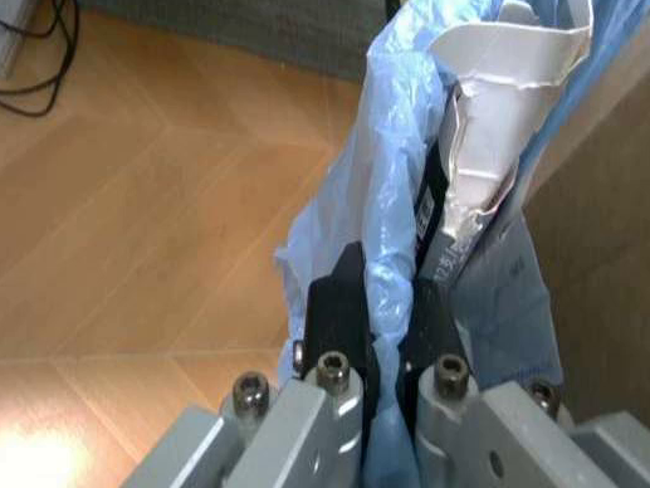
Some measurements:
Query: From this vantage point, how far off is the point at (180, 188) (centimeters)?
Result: 96.4 cm
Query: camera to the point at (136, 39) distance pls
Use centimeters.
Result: 103.4 cm
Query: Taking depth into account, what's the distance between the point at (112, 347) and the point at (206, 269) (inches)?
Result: 8.8 in
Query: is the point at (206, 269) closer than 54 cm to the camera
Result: no
